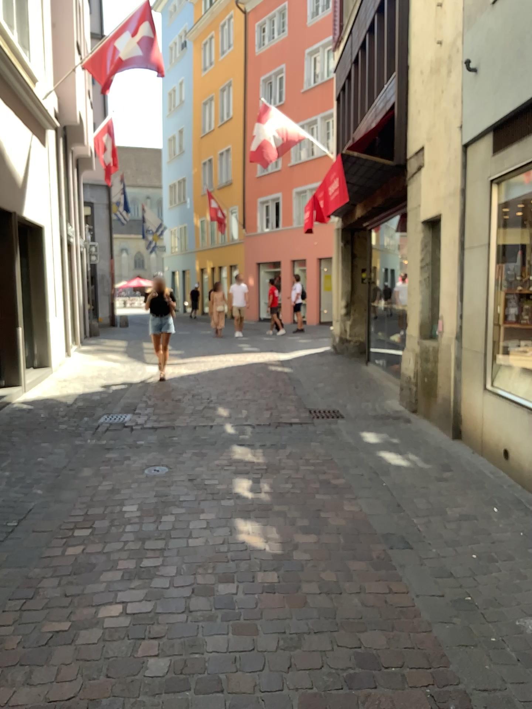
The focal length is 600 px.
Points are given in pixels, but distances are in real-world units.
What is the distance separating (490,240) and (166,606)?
3546 mm

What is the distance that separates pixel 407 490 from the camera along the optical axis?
414 centimetres

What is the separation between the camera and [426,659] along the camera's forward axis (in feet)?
7.41

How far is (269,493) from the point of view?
4.06 metres

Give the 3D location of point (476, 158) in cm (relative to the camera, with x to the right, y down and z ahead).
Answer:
(167, -155, 477)

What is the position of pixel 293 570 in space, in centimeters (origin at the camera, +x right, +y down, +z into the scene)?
(13, 107, 293)

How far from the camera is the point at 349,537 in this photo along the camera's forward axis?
11.0 ft

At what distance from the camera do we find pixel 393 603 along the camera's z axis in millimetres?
2641

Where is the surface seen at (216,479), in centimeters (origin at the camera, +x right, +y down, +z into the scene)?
(-37, 92, 435)

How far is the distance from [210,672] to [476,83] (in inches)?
176

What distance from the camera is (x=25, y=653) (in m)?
2.30

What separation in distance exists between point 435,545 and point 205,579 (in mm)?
1285

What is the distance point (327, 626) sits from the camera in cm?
245

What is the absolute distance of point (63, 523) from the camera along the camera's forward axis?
358 centimetres

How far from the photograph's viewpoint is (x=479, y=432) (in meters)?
4.84

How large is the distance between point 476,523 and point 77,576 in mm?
2244

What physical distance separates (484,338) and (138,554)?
10.3ft
